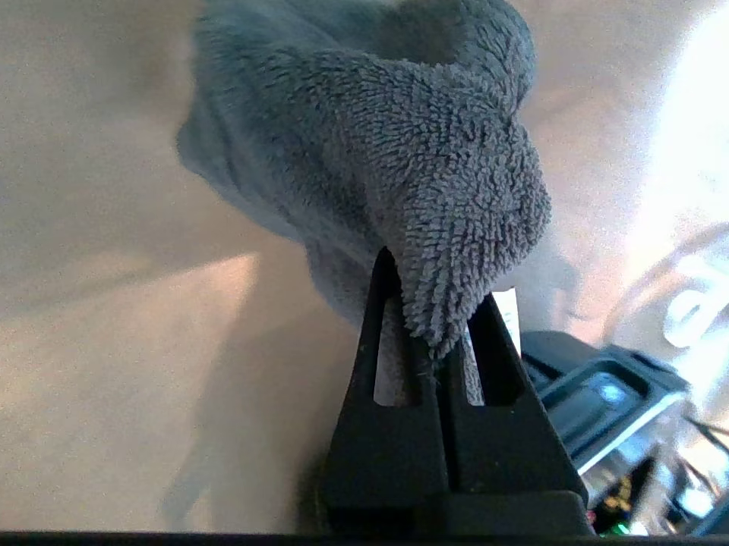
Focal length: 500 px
Is the gap between the camera and pixel 187,230 smaller than 20in? Yes
For this image, determine the depth of pixel 548,101. Use inches. Just the number. 21.5
I want the one farther from the camera, pixel 604,164 or pixel 43,125. pixel 604,164
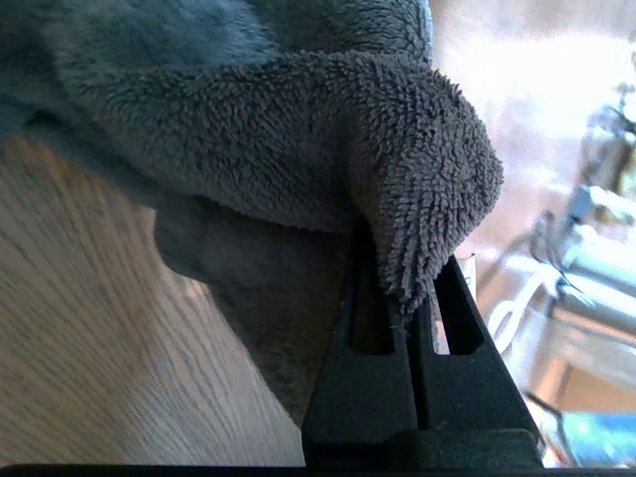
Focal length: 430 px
Is the gap between the camera and pixel 152,300 smaller than 6.9in? No
For this image, determine the depth of pixel 71,248. Use inches. Just the number. 9.6
I want the one farther from the camera, pixel 113,351 or pixel 172,410. pixel 172,410
